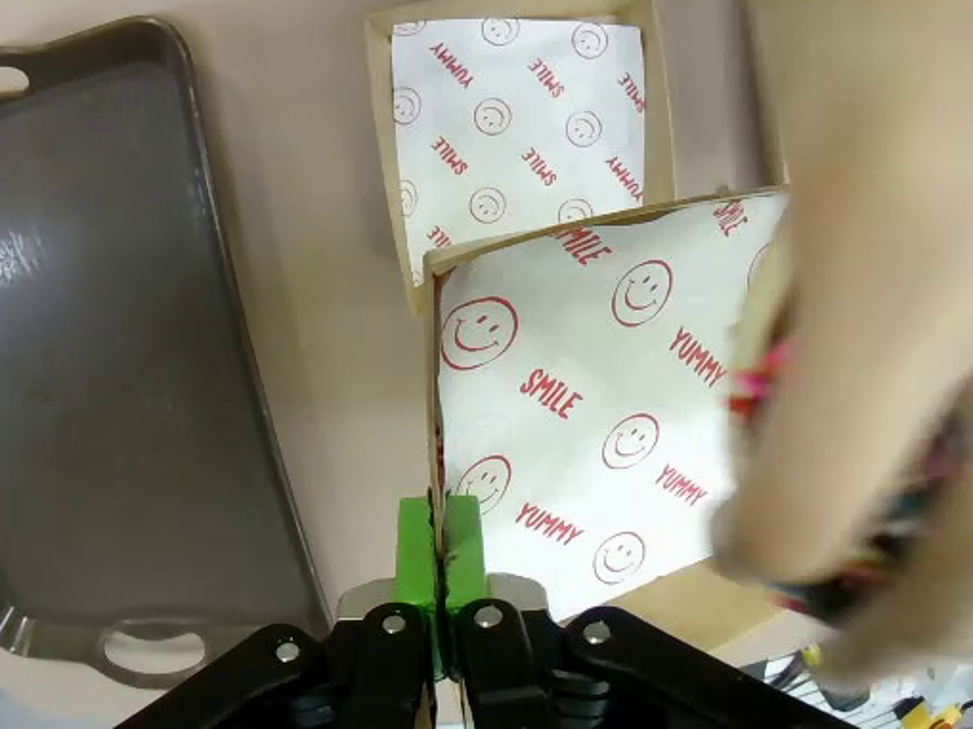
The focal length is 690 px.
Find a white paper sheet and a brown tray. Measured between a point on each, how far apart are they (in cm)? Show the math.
White paper sheet: pixel (518, 113), depth ≈ 32.5 cm
Brown tray: pixel (43, 301), depth ≈ 34.6 cm
Difference in the image plane ≈ 27.9 cm
Depth difference = 34.6 - 32.5 = 2.1 cm
Total distance = sqrt(difference in the image plane^2 + depth difference^2) = sqrt(27.9^2 + 2.1^2) = 28.0 cm
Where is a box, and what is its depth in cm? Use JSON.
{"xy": [626, 4], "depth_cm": 30.6}
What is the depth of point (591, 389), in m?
0.137
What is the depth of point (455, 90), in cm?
32.1
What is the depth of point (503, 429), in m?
0.134
